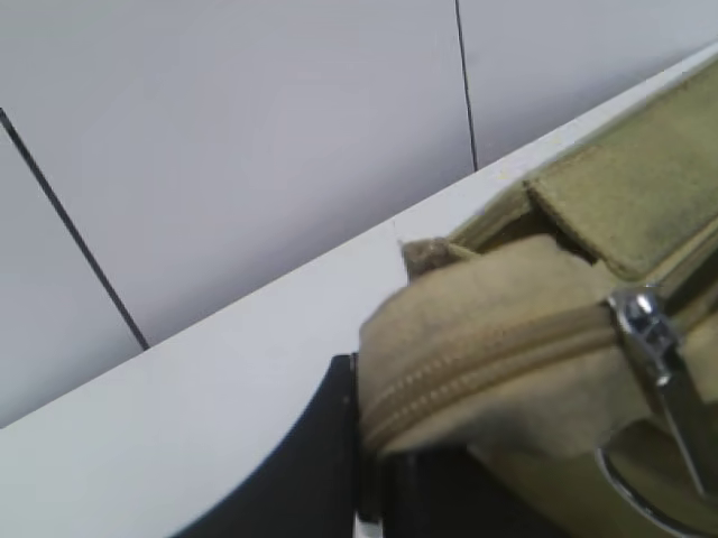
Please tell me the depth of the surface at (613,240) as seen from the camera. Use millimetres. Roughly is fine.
Approximately 125 millimeters
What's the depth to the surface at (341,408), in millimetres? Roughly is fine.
Approximately 93 millimeters
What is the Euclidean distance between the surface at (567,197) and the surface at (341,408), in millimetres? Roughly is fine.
Approximately 74 millimeters
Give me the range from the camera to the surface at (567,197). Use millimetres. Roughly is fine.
Approximately 129 millimeters
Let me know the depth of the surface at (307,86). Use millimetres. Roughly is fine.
Approximately 445 millimeters
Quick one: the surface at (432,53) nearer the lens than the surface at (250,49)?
No
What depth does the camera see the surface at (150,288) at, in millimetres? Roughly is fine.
Approximately 432 millimeters
